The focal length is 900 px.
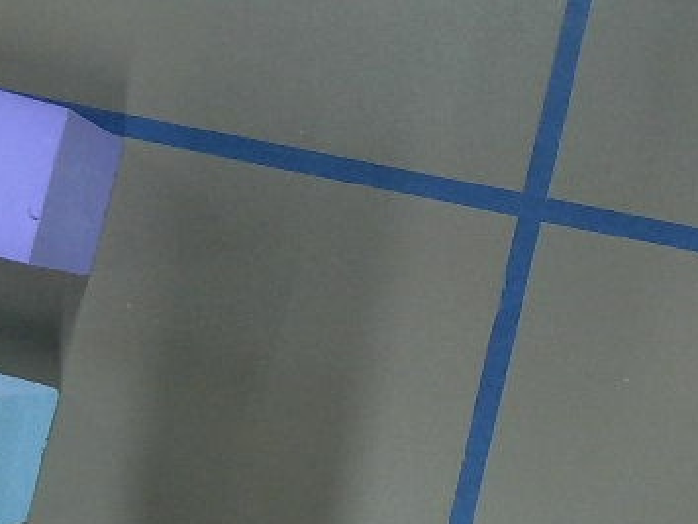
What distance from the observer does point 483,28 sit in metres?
0.38

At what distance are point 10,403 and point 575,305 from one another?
22.1 cm

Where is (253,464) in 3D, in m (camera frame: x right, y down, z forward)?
(-0.039, 0.084, 0.370)

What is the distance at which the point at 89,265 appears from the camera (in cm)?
38.1

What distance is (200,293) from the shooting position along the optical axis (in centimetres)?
37.8

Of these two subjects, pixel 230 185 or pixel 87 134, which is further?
pixel 230 185

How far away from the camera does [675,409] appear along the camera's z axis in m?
0.36

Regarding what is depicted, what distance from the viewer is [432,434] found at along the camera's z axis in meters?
0.36

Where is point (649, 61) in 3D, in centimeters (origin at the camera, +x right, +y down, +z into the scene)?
(12.1, -8.0, 37.0)

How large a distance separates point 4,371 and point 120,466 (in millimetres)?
64

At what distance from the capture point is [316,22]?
384 mm

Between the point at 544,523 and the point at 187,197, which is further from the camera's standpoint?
the point at 187,197

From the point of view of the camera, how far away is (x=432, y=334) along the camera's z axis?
14.49 inches

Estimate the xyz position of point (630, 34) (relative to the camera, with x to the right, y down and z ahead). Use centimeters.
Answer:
(11.3, -9.1, 37.2)

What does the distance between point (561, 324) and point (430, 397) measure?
0.06 metres

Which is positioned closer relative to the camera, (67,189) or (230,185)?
(67,189)

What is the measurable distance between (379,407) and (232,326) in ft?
0.23

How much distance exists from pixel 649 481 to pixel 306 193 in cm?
18.2

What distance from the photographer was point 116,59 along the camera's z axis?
1.281ft

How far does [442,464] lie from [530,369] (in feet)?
0.17

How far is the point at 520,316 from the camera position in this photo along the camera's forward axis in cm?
36.5
